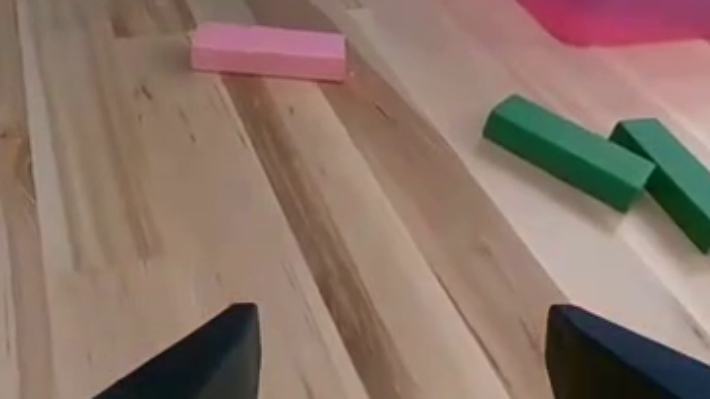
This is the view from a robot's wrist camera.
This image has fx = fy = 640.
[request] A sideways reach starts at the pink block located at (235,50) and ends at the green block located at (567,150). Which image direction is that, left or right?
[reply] Right
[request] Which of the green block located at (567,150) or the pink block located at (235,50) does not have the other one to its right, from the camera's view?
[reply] The green block
